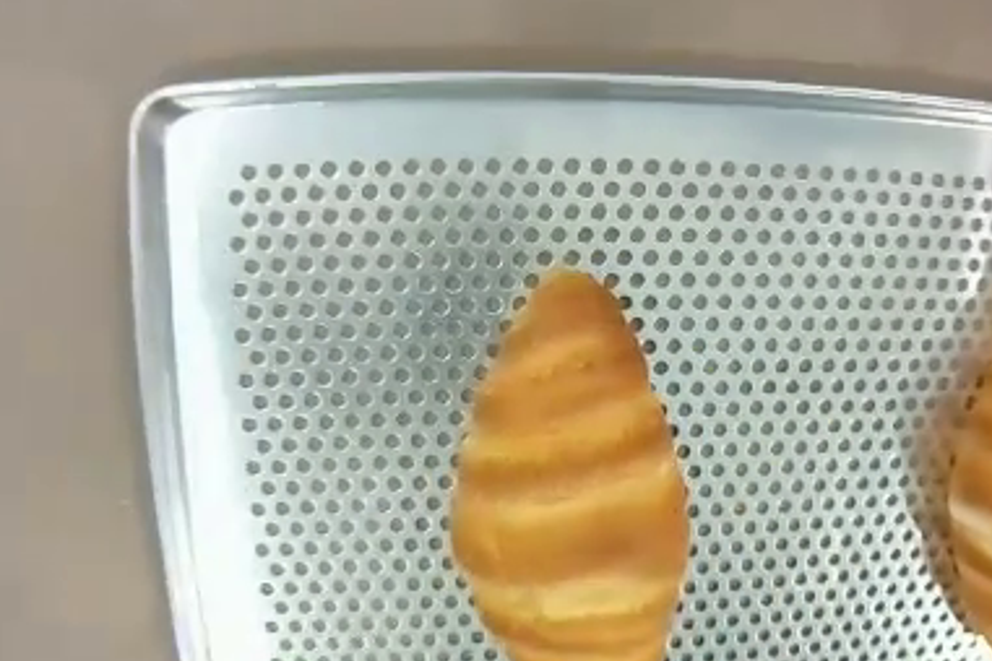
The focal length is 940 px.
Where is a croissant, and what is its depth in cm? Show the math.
Pixel: (571, 524)
Opposite edges: (455, 483), (685, 515)
Apparent size = √((685 - 455)² + (515 - 483)²) = 232 px
Physical size ≈ 6.6 cm
Depth = focal length · physical size / apparent size = 940 · 6.6 / 232 = 26.7 cm
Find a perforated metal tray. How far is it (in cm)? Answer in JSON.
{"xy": [821, 256], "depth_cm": 29.6}
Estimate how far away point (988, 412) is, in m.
0.30
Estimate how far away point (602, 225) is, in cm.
28.2
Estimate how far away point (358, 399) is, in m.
0.28
